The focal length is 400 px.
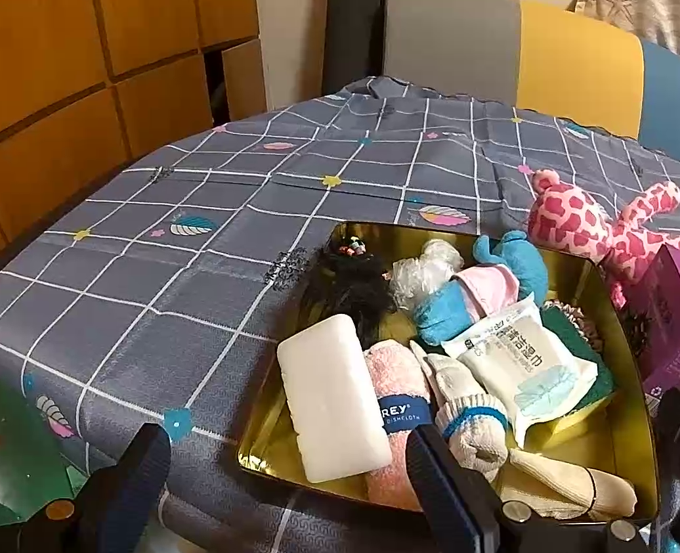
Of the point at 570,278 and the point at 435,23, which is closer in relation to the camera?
the point at 570,278

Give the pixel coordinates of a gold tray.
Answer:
(631, 418)

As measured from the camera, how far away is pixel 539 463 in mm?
213

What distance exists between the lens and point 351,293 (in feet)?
0.936

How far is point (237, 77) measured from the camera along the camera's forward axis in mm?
1197

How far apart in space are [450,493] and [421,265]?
11.67 inches

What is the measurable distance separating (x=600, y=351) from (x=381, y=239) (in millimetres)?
248

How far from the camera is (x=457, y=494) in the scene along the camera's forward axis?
0.080 m

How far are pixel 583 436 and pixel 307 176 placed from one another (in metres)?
0.504

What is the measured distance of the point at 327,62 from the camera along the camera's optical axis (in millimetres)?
1161

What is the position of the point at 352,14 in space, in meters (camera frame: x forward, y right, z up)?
(1.049, 0.064, 0.803)

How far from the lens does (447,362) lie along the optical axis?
0.955 feet

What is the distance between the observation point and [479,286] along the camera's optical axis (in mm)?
331

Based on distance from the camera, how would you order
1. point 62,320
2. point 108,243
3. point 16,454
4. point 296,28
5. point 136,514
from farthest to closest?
1. point 296,28
2. point 108,243
3. point 62,320
4. point 16,454
5. point 136,514

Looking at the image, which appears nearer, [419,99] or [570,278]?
[570,278]

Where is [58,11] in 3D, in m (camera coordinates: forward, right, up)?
(0.520, -0.516, 0.548)

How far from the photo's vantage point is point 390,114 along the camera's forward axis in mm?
869

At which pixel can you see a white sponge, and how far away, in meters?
(333, 398), 0.236 meters

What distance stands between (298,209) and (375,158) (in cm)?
21.2

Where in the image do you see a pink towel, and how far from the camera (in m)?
(395, 379), 0.262 m
